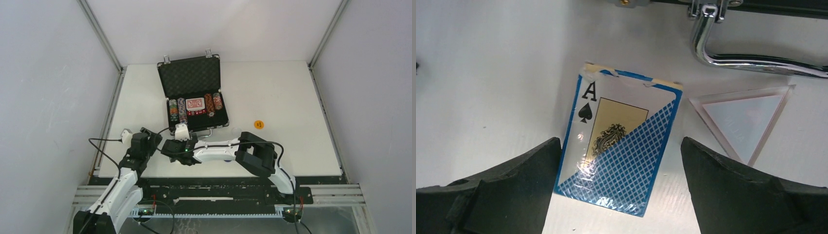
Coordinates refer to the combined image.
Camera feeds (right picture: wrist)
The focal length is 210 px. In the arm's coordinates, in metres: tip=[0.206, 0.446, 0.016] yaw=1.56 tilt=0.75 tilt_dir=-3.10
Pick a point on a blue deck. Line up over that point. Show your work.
Blue deck: at (625, 171)
Where the gripper would land: (621, 140)
Gap right in the image ≈ 0.002 m
Gap up in the image ≈ -0.022 m
Image right, in the arm's axes = (cos(yaw), sin(yaw)) = (cos(1.56), sin(1.56)) = (0.011, 1.000)
Image up, in the arm's axes = (-sin(yaw), cos(yaw)) = (-1.000, 0.011)
Move = gap right * image right + gap up * image up = 0.002 * (0.011, 1.000) + (-0.022) * (-1.000, 0.011) = (0.022, 0.002) m
New position = tip + move = (0.206, 0.446) + (0.022, 0.002) = (0.228, 0.448) m
Length of the move = sqrt(0.022^2 + 0.002^2) = 0.022 m
Lined up already (within 0.02 m)? 0.022 >= 0.02, so no
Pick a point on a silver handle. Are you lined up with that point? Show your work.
Silver handle: at (751, 61)
Where the gripper would land: (621, 140)
Gap right in the image ≈ 0.086 m
Gap up in the image ≈ 0.055 m
Image right, in the arm's axes = (cos(yaw), sin(yaw)) = (cos(1.56), sin(1.56)) = (0.011, 1.000)
Image up, in the arm's axes = (-sin(yaw), cos(yaw)) = (-1.000, 0.011)
Move = gap right * image right + gap up * image up = 0.086 * (0.011, 1.000) + 0.055 * (-1.000, 0.011) = (-0.054, 0.087) m
New position = tip + move = (0.206, 0.446) + (-0.054, 0.087) = (0.152, 0.533) m
Length of the move = sqrt((-0.054)^2 + 0.087^2) = 0.102 m
Lined up (within 0.02 m)? 0.102 >= 0.02, so no
